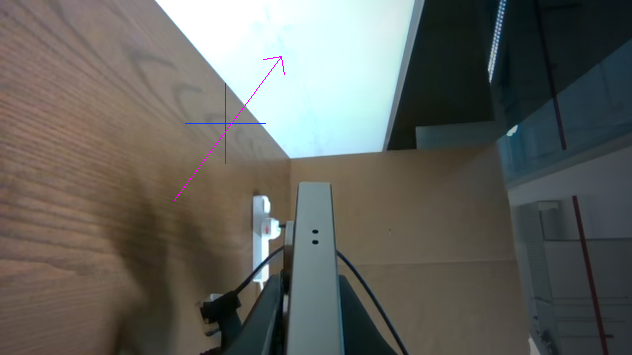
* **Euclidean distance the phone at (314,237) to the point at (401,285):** 109 cm
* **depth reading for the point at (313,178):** 122 cm
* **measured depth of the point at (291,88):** 70 cm
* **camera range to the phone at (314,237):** 10 cm
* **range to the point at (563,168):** 230 cm
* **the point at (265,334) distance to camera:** 6 cm
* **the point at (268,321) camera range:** 7 cm
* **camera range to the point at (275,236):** 78 cm
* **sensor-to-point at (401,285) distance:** 109 cm
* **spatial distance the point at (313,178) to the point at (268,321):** 116 cm
